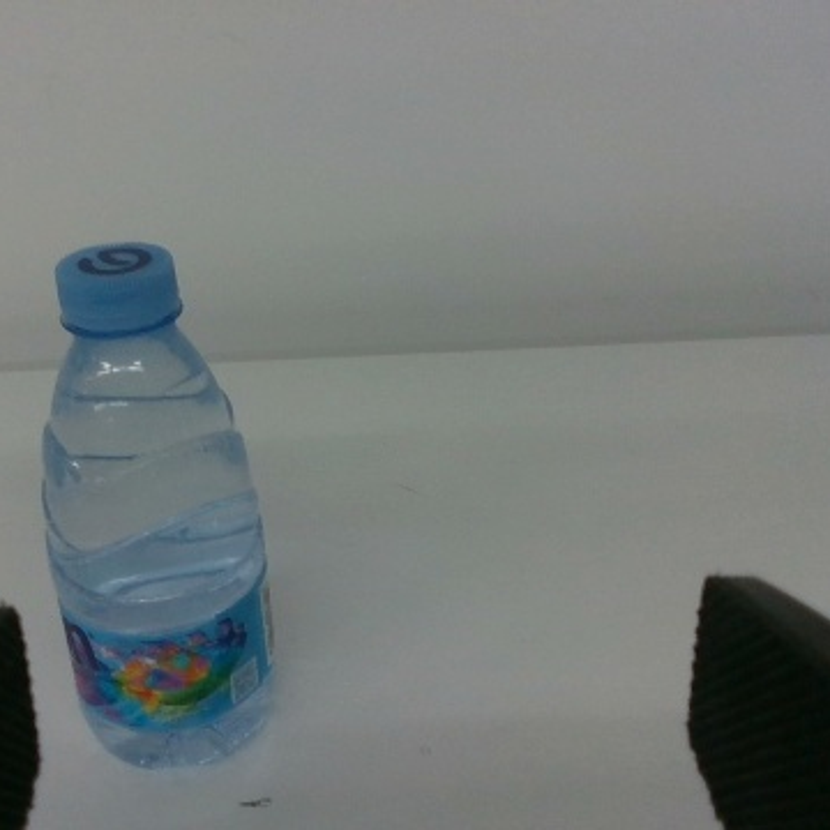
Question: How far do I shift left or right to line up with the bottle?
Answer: 0.05 metres to the left

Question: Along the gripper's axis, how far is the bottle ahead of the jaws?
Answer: roughly 0.16 metres

